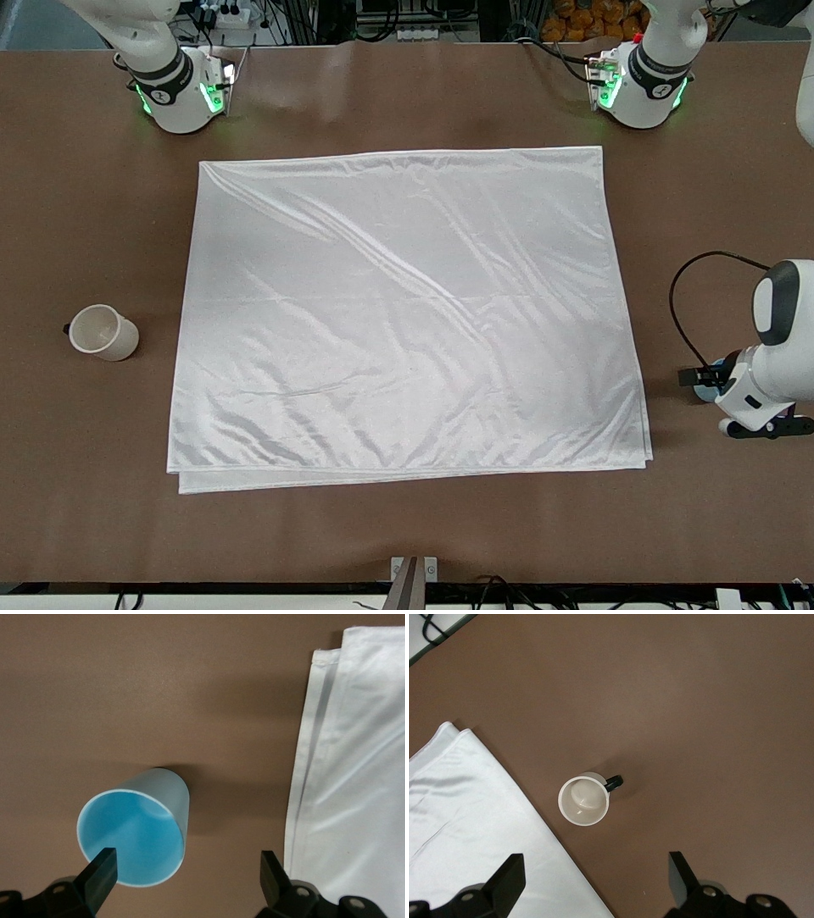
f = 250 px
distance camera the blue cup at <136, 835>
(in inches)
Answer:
9 inches.
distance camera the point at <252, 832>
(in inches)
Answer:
10 inches.
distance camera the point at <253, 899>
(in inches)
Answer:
11 inches.
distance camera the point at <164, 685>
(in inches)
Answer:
8 inches.
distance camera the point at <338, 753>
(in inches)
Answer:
8 inches.
